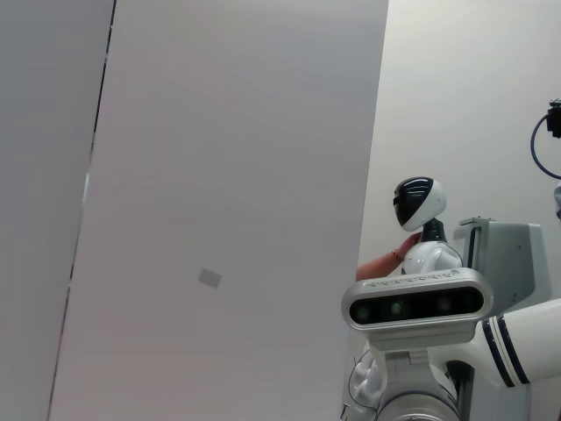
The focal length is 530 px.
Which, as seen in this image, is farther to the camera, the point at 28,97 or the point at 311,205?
the point at 311,205

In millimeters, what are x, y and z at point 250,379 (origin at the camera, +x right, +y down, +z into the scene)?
(-33, 230, 741)

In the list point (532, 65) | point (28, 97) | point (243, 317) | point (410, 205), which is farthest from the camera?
point (532, 65)

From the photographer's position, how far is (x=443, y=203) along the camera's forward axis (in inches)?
78.11

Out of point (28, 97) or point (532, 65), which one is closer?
point (28, 97)

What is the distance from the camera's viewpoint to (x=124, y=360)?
2.478 ft

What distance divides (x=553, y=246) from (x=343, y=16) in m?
2.092

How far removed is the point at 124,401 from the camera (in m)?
0.750

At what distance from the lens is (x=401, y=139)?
108.71 inches

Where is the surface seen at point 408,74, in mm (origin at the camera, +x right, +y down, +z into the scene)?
(699, -724, 2795)

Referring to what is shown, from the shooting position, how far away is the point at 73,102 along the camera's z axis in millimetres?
729

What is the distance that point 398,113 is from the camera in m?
2.774

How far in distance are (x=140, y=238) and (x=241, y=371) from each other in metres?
0.236

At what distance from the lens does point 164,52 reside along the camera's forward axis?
0.792 m

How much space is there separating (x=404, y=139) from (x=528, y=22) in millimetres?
888

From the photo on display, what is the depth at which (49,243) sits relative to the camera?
28.10 inches

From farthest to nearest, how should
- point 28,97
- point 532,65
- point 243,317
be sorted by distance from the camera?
point 532,65 → point 243,317 → point 28,97

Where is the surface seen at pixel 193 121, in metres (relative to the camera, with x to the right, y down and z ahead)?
(-0.118, -0.134, 0.780)

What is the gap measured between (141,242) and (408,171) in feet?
7.172

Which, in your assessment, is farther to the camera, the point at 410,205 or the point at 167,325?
the point at 410,205

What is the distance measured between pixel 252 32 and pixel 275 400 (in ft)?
1.719

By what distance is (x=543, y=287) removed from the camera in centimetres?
185.1

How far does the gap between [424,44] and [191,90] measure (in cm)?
233.7
